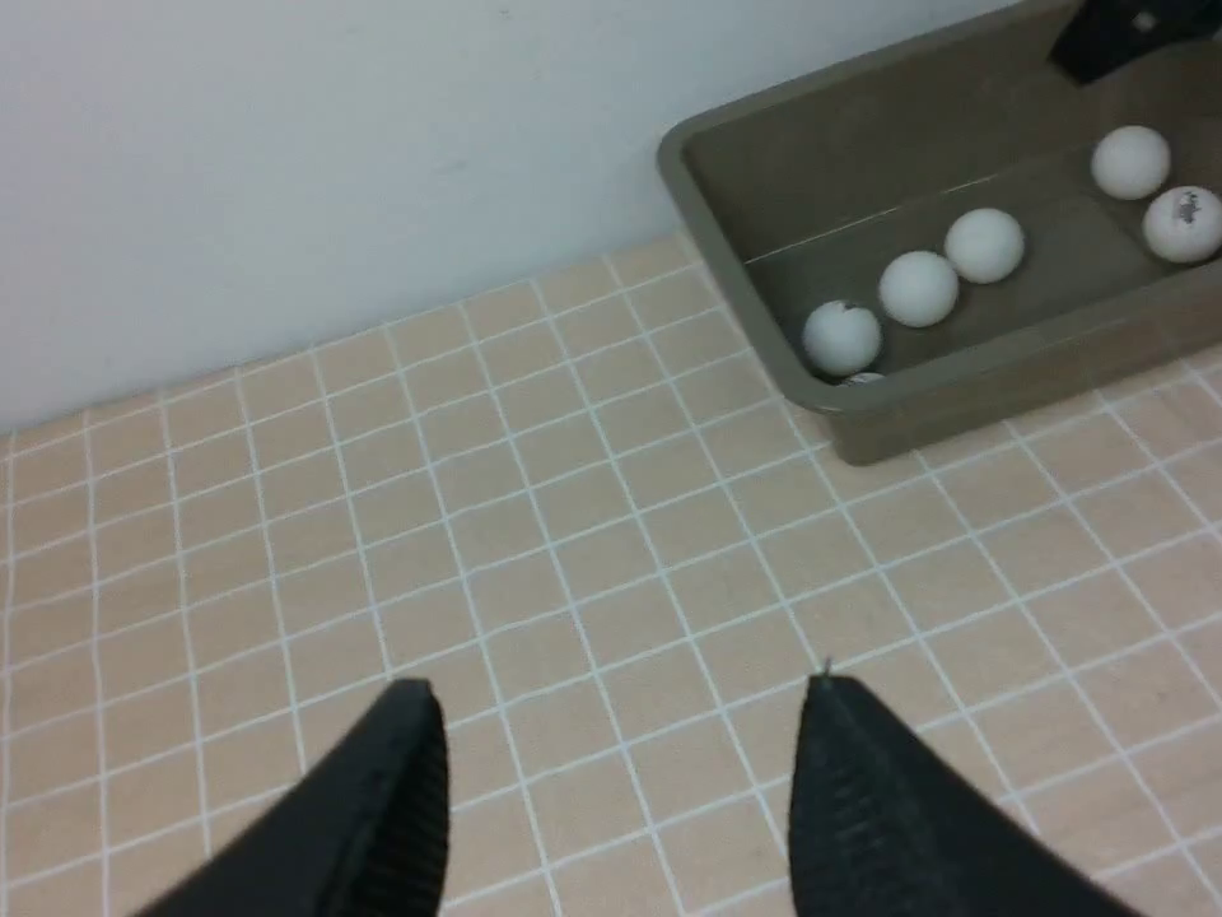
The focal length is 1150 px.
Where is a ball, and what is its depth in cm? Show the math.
Pixel: (983, 237)
Opposite edges: (955, 267), (1017, 223)
Apparent span = sqrt((1017 - 955)^2 + (267 - 223)^2) = 76 px
Physical span: about 3.8 cm
Distance = focal length * physical span / apparent span = 1150 * 3.8 / 76 = 57.5 cm
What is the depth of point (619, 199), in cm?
68.5
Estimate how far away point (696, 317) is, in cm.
65.4
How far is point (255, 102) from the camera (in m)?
0.580
